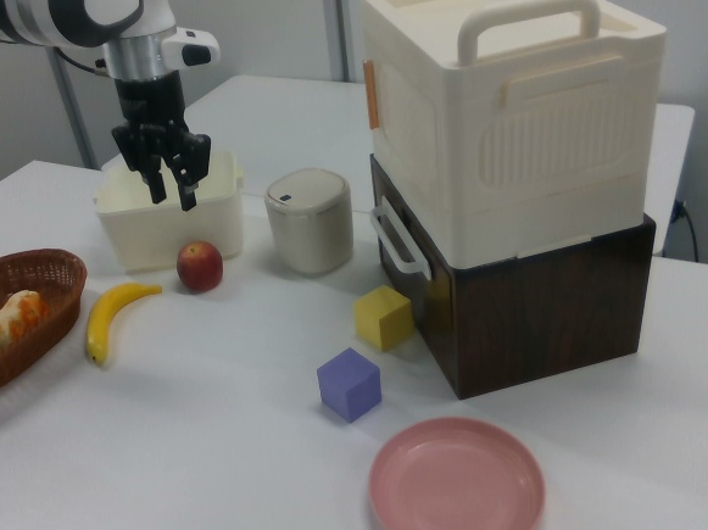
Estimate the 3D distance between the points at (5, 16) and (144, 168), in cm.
25.4
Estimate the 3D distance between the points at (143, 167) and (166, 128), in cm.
7.9
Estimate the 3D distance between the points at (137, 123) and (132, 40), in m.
0.100
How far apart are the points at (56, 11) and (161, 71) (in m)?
0.149
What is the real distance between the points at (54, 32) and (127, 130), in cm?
21.7
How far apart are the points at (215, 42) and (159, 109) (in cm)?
10.0
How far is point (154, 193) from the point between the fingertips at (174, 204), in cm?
3.0
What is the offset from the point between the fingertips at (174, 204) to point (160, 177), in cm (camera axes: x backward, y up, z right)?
0.1, 3.5, -1.9
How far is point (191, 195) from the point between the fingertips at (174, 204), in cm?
4.2
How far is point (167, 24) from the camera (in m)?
0.821
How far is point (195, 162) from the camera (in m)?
0.880
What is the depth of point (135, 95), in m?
0.842
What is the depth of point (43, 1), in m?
0.700
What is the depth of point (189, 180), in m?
0.900
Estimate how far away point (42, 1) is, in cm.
70.1
